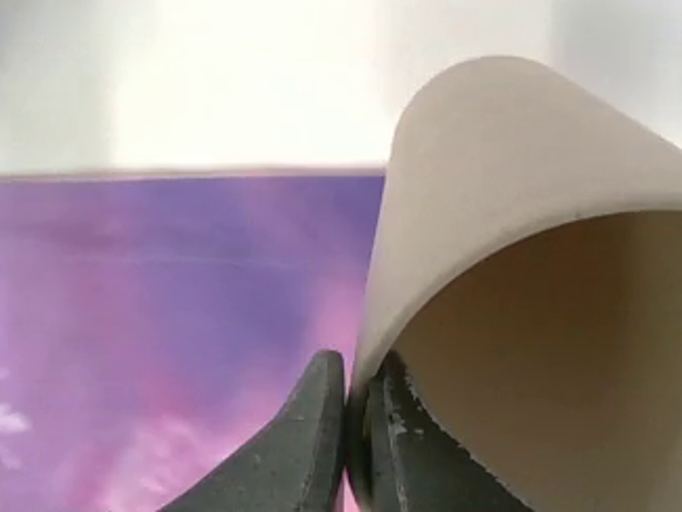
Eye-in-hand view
I want to know how far the placemat at (129, 307) is from the camera. 445 mm
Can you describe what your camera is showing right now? My dark gripper fingers are closed around the rim of a pale, hollow, cup-like object, with a flat purple and pink surface and a bright white area behind it.
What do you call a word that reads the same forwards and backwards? It is called a palindrome.
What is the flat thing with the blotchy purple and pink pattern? It looks like a placemat or printed mat.
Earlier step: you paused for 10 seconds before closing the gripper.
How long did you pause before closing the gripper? 10 seconds
Which one is farther, camera-wise: pixel (357, 290) or the cup at (611, 286)? Pixel (357, 290)
